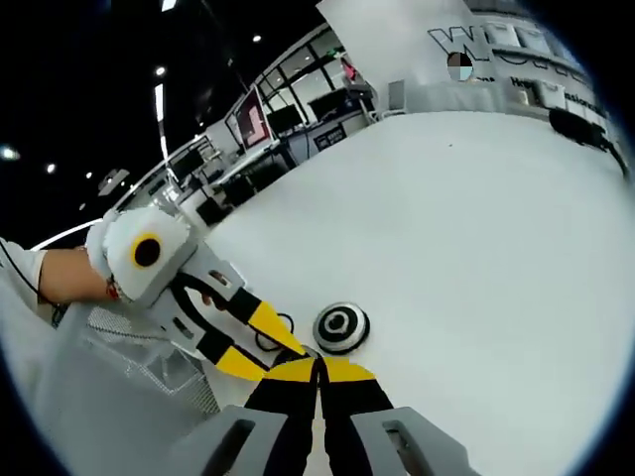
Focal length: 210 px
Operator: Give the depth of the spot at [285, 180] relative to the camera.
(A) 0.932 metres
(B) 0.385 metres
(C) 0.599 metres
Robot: C
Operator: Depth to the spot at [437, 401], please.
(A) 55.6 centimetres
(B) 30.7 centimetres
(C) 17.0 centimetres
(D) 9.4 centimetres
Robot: D
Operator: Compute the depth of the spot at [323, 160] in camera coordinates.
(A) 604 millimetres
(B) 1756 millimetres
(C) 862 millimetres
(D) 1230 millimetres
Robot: A
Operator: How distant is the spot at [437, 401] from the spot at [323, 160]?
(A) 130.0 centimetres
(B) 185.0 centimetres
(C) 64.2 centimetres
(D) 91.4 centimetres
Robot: C
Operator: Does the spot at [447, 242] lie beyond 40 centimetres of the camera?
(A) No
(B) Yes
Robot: A
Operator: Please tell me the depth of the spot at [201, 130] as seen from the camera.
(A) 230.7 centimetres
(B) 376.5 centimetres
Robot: B
